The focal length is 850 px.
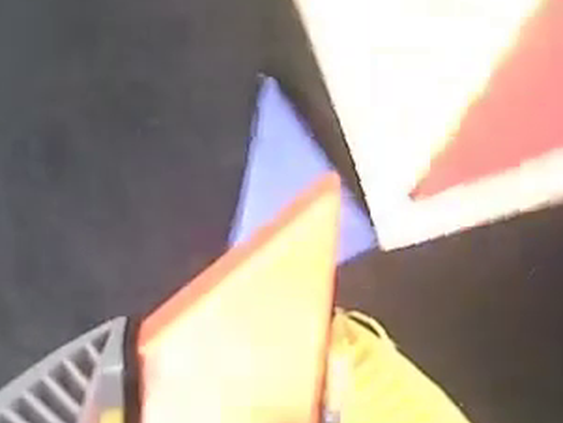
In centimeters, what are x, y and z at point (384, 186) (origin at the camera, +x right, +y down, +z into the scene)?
(2.4, -0.6, 20.5)

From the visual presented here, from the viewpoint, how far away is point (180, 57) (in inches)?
7.33

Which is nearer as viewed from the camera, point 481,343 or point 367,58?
point 367,58

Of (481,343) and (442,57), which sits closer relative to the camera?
(442,57)

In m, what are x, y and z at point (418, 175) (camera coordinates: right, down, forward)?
(0.032, -0.009, 0.204)

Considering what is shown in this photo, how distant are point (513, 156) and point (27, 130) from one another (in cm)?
11.3

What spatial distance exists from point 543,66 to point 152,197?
0.093m

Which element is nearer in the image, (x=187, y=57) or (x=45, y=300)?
(x=187, y=57)

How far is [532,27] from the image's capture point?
191mm

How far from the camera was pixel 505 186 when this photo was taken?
0.208 meters

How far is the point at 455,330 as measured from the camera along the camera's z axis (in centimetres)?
22.7

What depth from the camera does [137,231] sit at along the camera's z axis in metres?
0.204

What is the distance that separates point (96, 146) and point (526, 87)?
98mm

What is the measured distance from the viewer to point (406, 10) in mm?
187

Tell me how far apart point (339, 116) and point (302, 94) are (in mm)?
10

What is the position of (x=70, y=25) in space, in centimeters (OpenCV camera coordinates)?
(-4.5, -4.0, 18.0)

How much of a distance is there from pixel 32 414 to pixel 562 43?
14.4cm

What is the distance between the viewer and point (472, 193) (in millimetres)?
208

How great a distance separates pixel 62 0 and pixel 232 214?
0.207 feet

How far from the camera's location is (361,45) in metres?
0.189

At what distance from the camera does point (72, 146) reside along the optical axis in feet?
0.632
